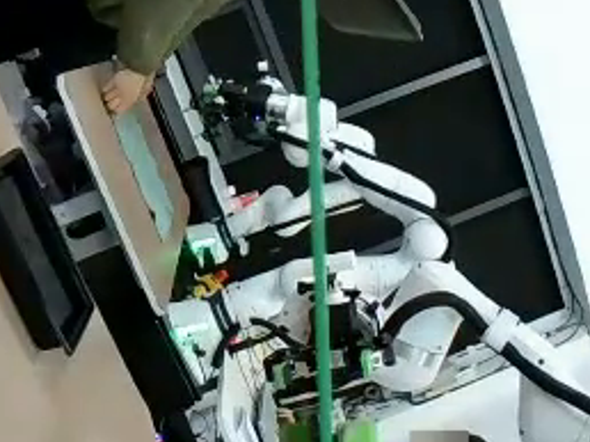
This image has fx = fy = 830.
Q: Looking at this photo, is point (x=120, y=280) farther from the camera than point (x=74, y=108)? Answer yes or no.
A: yes
Q: Check the photo: how much farther is point (x=520, y=53) than point (x=218, y=383)?
A: I'd say 2.40 metres.
Q: How far away does point (x=156, y=255) sit from the point where this was shot?
A: I'd say 2.04 metres.
Q: how far away is point (x=259, y=28) from the camera in this shot
A: Roughly 4.51 metres.
